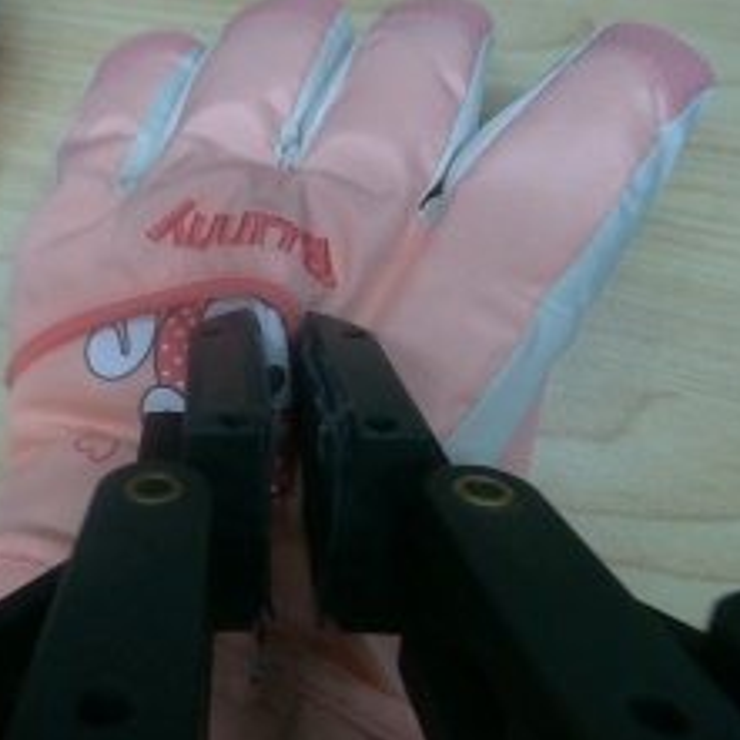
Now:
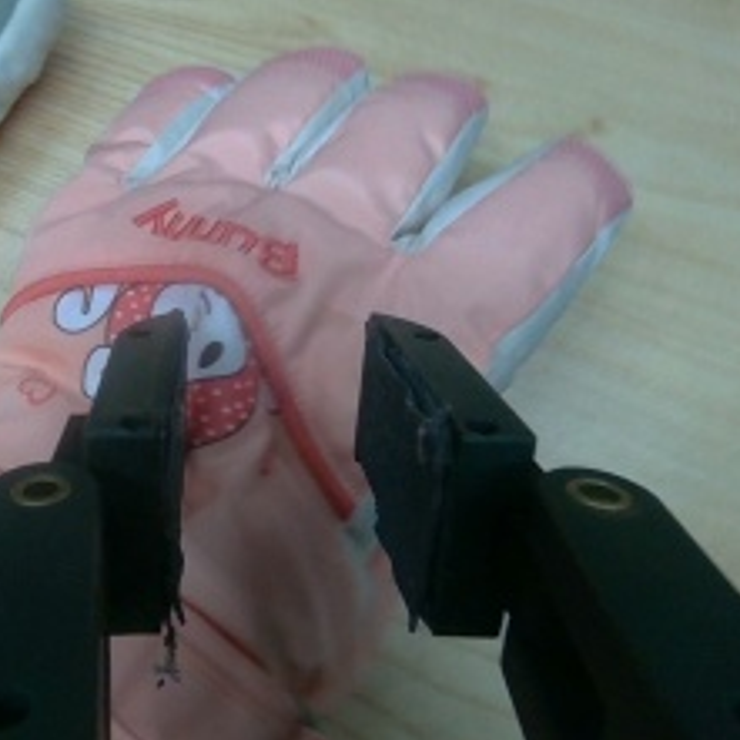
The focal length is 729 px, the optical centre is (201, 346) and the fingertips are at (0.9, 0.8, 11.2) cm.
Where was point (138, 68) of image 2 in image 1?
[85, 47]
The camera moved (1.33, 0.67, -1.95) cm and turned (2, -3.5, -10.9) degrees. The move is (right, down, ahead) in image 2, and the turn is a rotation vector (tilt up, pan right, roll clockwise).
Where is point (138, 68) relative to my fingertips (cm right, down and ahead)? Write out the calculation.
Match in image 1: (85, 47)
Lens distortion: small
Corrected for the turn = (85, 47) rotated by (-2, 3.5, 10.9) degrees = (186, 66)
Disparity in x = 186 − 138 = 48 px
Pixels from centre = 186 − 201 = -15 px
Depth = (focal length × move right − pixels from centre × move ahead) ÷ disparity = (729 × 1.33 − (-15) × (-1.95)) ÷ 48 = (969.57 − 29.25) ÷ 48 = 940.32 ÷ 48 = 19.6 cm
Right of the camera = (x − centre x) × depth ÷ focal length = (138 − 201) × 19.6 ÷ 729 = -1.7 cm
Down from the camera = (y − centre y) × depth ÷ focal length = (68 − 346) × 19.6 ÷ 729 = -7.5 cm
From the fingertips = (right, down, depth) − fingertips = (-1.7, -7.5, 19.6) − (0.9, 0.8, 11.2) = (-2.6, -8.3, 8.4) cm
If I closed now, would that point be between the fingertips? no
